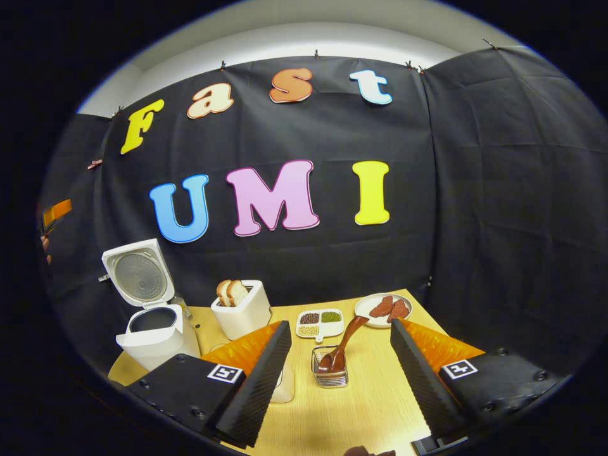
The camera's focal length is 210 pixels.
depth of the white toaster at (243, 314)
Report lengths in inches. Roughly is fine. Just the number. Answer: 20
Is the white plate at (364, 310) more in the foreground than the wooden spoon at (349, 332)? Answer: No.
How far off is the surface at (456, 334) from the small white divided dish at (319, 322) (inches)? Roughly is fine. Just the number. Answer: 27
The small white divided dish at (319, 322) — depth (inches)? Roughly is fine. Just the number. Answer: 24
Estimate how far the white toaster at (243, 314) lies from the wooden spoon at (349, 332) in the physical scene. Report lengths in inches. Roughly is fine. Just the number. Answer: 12
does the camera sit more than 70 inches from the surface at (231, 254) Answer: No.
